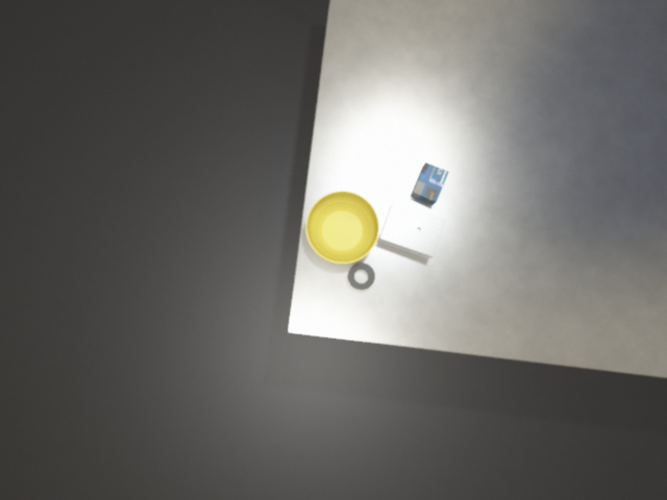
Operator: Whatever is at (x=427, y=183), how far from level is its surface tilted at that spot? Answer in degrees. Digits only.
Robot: 0
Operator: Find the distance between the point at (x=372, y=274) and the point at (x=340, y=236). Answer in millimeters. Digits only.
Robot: 115
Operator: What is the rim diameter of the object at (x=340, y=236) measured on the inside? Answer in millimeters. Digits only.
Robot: 155
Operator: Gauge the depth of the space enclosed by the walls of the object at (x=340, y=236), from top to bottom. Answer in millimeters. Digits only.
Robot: 58
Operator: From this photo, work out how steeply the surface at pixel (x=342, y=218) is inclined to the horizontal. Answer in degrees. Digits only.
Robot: 0
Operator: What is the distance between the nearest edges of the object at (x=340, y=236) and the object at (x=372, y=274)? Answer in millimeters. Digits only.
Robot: 13
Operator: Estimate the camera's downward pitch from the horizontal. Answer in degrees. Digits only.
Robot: 84
